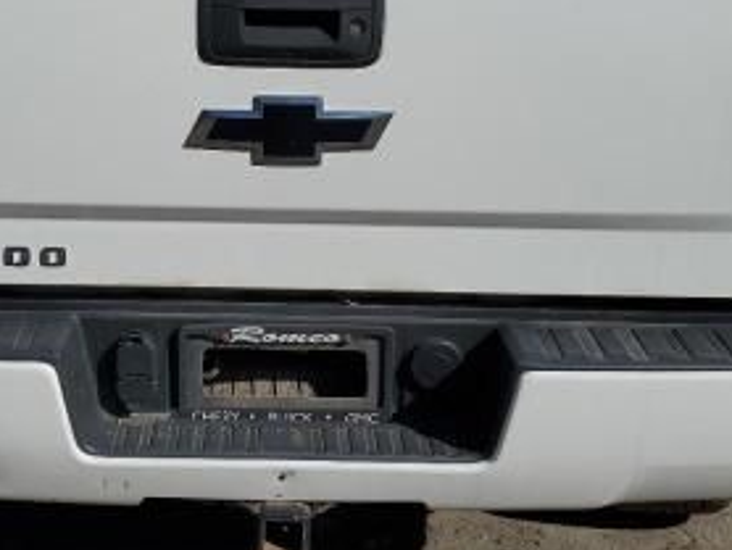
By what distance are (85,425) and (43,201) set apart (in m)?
0.42

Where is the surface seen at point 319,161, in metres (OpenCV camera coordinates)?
(-0.08, -0.21, 2.56)

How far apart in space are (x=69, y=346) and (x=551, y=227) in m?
0.91

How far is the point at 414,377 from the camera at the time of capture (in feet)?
8.89

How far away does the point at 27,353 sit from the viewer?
253 centimetres

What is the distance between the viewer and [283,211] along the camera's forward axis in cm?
259

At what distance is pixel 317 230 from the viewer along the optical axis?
2612 millimetres

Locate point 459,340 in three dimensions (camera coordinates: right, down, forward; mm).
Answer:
(174, 121, 2695)

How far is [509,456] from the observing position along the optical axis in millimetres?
2612

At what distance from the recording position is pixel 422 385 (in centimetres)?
272

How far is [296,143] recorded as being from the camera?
2545 mm

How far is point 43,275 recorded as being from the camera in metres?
2.63

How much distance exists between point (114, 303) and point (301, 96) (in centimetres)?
53

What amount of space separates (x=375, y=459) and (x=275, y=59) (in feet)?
2.45

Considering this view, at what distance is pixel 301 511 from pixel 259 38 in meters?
0.88

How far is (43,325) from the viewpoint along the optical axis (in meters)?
2.61

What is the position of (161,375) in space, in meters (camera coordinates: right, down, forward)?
(-0.39, 0.19, 2.70)
